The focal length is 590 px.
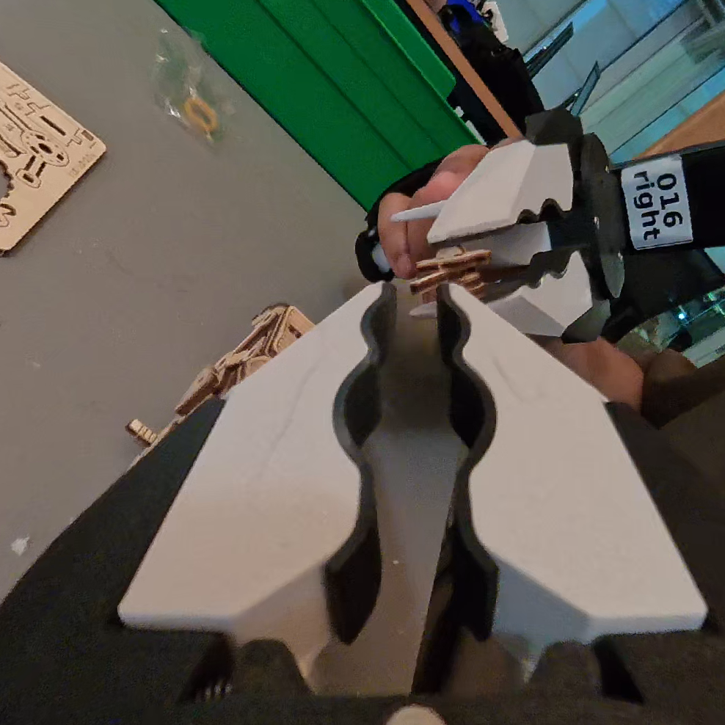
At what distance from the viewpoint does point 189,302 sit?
242mm

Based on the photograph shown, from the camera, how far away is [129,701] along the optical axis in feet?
0.199

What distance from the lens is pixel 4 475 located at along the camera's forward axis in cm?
15.4

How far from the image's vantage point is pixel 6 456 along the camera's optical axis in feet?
0.514

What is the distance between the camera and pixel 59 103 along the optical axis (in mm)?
254

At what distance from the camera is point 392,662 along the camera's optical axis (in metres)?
0.211

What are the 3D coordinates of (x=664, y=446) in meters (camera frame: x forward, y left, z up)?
(0.082, -0.045, -0.012)

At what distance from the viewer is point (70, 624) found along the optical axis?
0.223 feet

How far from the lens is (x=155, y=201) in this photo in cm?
26.4

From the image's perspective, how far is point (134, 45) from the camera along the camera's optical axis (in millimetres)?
333
